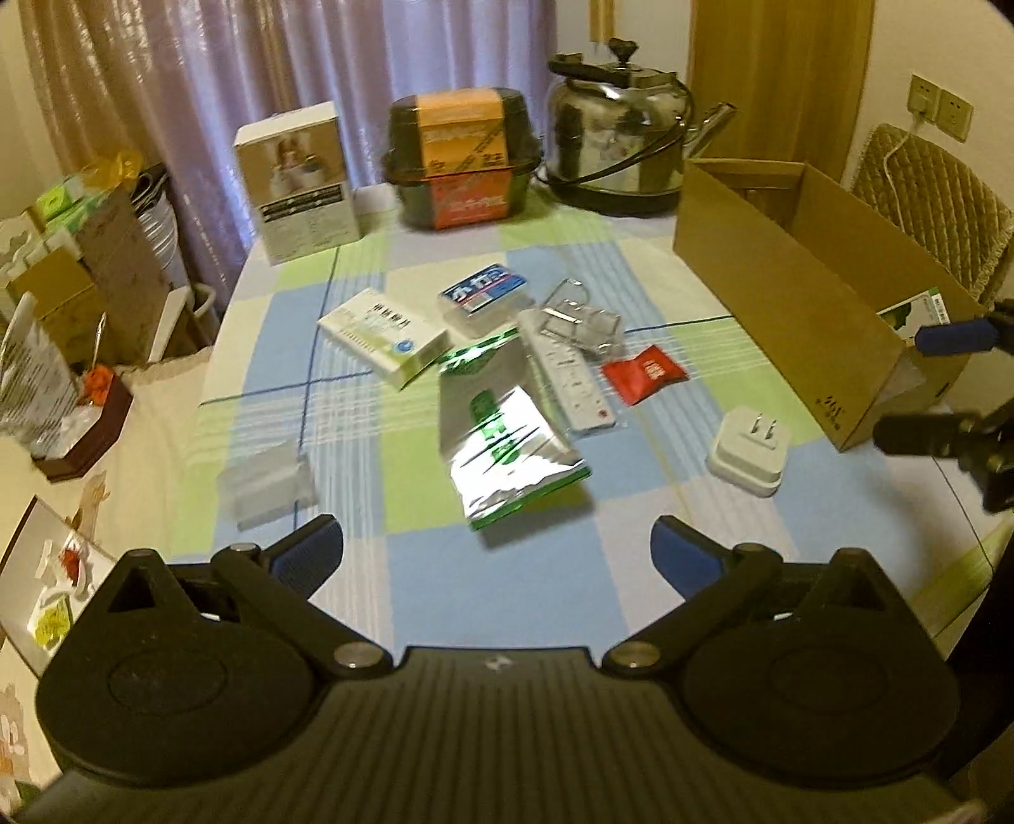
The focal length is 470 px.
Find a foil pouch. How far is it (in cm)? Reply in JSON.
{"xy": [501, 447], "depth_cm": 30.7}
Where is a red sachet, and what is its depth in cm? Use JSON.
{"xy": [653, 370], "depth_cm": 39.6}
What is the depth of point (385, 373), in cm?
41.3
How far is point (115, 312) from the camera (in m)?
0.834
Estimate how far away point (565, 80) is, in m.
0.531
